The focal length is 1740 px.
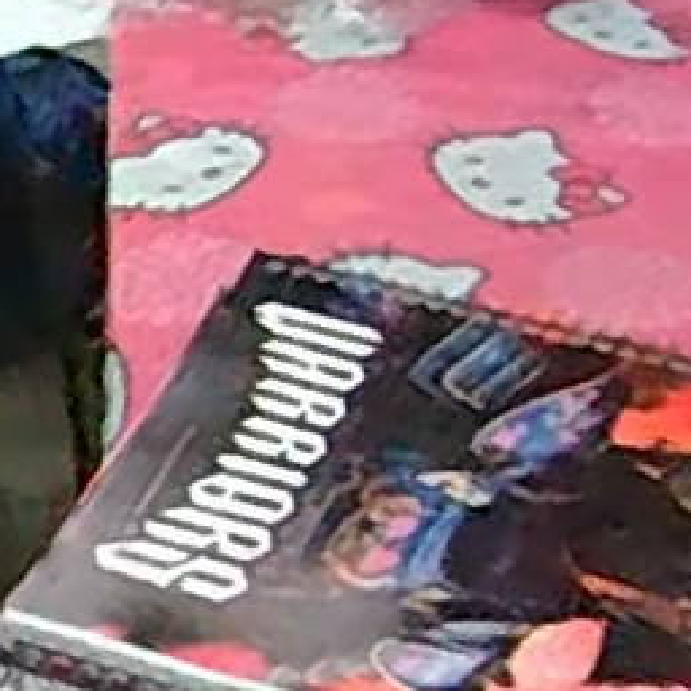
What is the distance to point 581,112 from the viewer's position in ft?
2.639

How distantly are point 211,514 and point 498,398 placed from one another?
0.083 metres

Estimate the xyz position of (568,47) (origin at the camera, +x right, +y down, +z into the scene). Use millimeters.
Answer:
(110, -147, 856)

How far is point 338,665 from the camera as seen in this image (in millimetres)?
359

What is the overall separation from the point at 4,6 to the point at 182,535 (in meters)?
0.931

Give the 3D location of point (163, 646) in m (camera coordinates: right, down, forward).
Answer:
(-0.038, 0.061, 0.365)

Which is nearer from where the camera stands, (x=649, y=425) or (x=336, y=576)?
(x=336, y=576)

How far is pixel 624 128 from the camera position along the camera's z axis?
0.792 meters

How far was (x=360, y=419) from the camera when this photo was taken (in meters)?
0.429

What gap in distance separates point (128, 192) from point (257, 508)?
35.4cm

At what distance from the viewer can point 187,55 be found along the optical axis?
85.2 cm

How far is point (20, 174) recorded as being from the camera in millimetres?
1275

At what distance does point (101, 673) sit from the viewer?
1.186 feet

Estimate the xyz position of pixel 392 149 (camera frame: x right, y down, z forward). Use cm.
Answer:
(2.1, -8.8, 78.3)

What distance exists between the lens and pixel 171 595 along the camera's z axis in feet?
1.237

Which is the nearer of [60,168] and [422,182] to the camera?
[422,182]

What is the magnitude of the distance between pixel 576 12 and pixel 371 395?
0.488m

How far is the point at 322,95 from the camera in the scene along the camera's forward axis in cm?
81.6

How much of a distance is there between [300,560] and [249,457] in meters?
0.034

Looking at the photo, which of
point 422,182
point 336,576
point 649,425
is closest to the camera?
point 336,576

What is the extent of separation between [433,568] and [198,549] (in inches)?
2.05

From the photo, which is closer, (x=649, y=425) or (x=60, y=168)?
(x=649, y=425)

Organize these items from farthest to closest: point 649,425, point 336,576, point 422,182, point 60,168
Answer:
point 60,168 → point 422,182 → point 649,425 → point 336,576
